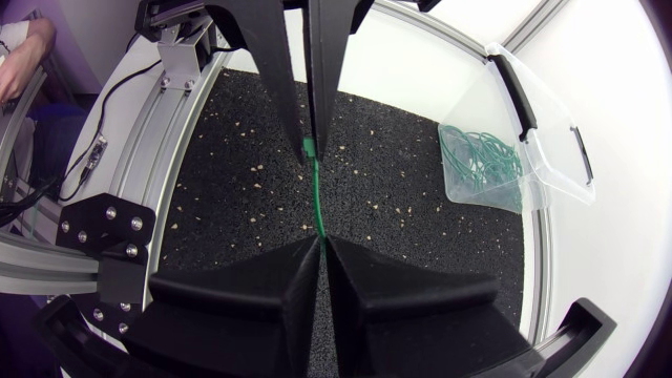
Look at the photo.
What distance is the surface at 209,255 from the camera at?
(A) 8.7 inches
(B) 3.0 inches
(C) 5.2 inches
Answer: A
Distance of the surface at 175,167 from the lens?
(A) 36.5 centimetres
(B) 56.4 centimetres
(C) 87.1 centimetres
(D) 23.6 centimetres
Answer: D
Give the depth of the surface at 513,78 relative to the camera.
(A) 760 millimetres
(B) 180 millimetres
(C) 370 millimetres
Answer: B
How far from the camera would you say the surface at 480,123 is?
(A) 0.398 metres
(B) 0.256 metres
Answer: B
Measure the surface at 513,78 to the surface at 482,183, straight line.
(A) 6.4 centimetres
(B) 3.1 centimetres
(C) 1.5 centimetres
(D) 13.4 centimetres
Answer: D
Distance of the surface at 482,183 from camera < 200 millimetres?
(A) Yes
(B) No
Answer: B
